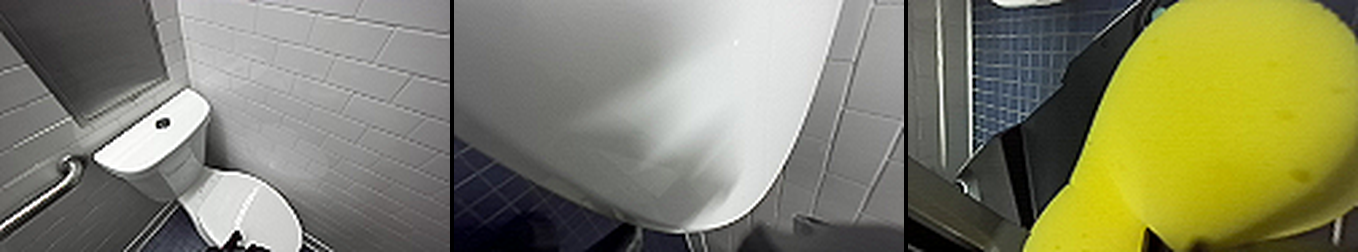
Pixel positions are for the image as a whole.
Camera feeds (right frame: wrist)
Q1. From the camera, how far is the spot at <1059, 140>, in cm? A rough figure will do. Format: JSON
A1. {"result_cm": 41}

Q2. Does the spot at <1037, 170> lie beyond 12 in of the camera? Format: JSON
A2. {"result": true}

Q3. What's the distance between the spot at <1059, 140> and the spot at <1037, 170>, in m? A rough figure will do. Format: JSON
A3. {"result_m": 0.09}

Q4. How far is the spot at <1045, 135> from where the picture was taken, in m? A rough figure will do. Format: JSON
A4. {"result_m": 0.43}

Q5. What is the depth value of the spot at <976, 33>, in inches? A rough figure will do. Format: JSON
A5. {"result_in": 35}

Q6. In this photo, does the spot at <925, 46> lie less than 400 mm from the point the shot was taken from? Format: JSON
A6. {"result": false}

